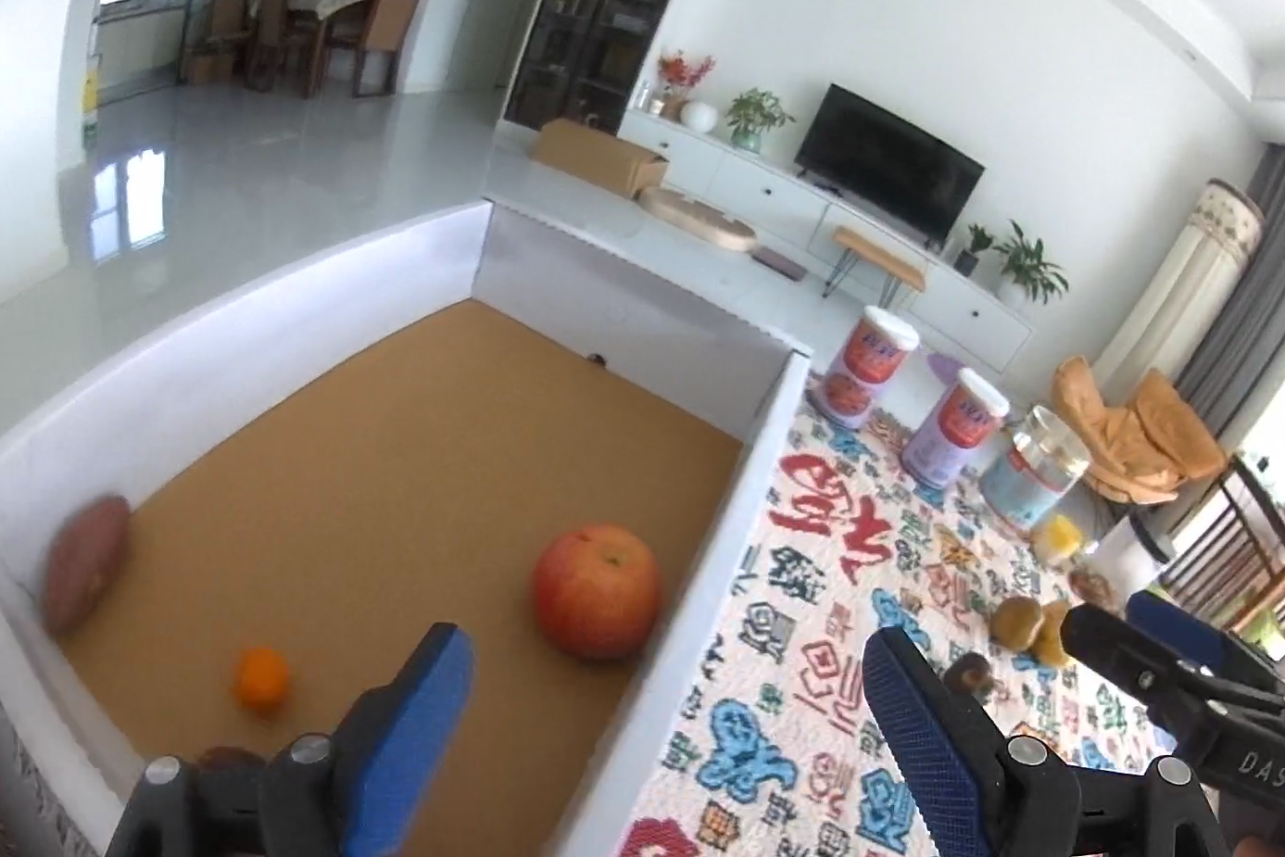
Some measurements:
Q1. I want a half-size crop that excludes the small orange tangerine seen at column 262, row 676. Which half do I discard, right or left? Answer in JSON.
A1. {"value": "left"}

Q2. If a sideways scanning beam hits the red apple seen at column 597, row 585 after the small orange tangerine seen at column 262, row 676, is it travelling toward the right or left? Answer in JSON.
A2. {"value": "right"}

